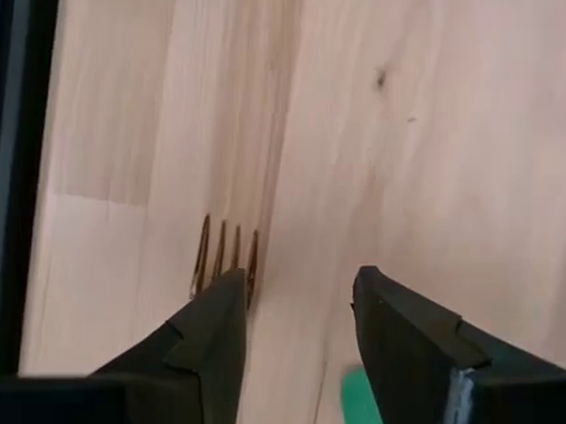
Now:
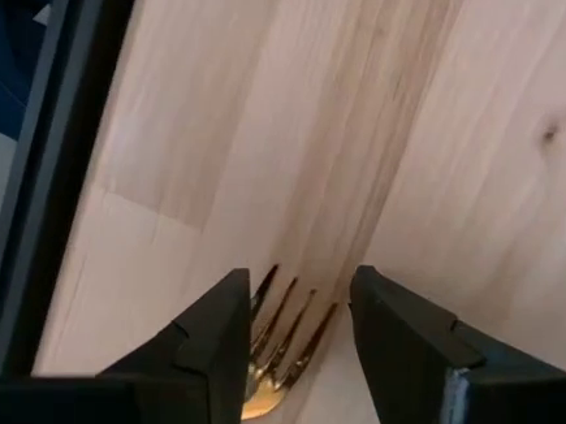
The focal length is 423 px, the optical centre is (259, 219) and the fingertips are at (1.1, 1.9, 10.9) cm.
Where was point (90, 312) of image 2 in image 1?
[63, 304]
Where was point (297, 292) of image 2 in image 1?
[228, 231]
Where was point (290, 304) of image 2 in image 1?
[226, 242]
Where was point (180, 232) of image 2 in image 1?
[128, 213]
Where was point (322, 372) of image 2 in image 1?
[260, 311]
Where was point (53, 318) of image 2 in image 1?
[30, 319]
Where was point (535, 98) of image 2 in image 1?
[366, 58]
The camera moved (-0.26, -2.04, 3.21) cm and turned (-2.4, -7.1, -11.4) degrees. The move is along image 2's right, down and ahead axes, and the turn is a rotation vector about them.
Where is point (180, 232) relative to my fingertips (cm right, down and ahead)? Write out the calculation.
Same point in image 1: (128, 213)
Lens distortion: small
Without the rotation = (128, 213) rotated by (2.4, 7.1, 11.4) degrees = (188, 176)
Disparity in y = 176 - 232 = -56 px
Pixels from centre = 176 - 219 = -43 px
Depth = (focal length * move down - pixels from centre * move ahead) / disparity = (423 * (-2.04) - (-43) * 3.21) / (-56) = (-862.92 - (-138.03)) / (-56) = -724.89 / (-56) = 12.9 cm
Right of the camera = (x - centre x) * depth / focal length = (180 - 259) * 12.9 / 423 = -2.4 cm
Down from the camera = (y - centre y) * depth / focal length = (232 - 219) * 12.9 / 423 = 0.4 cm
From the fingertips = (right, down, depth) - fingertips = (-2.4, 0.4, 12.9) - (1.1, 1.9, 10.9) = (-3.5, -1.5, 2.0) cm
Would the fingertips close on that exact spot? no
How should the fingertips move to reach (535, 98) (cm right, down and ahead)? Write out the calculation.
Same point in image 1: (366, 58)
Lens distortion: small
Without the rotation = (366, 58) rotated by (2.4, 7.1, 11.4) degrees = (460, 61)
Disparity in x = 460 - 535 = -75 px
Pixels from centre = 460 - 259 = 201 px
Depth = (focal length * move right - pixels from centre * move ahead) / disparity = (423 * (-0.26) - 201 * 3.21) / (-75) = (-109.98 - 645.21) / (-75) = -755.19 / (-75) = 10.1 cm
Right of the camera = (x - centre x) * depth / focal length = (535 - 259) * 10.1 / 423 = 6.6 cm
Down from the camera = (y - centre y) * depth / focal length = (98 - 219) * 10.1 / 423 = -2.9 cm
From the fingertips = (right, down, depth) - fingertips = (6.6, -2.9, 10.1) - (1.1, 1.9, 10.9) = (5.5, -4.8, -0.8) cm
Would the fingertips close on that exact spot? no
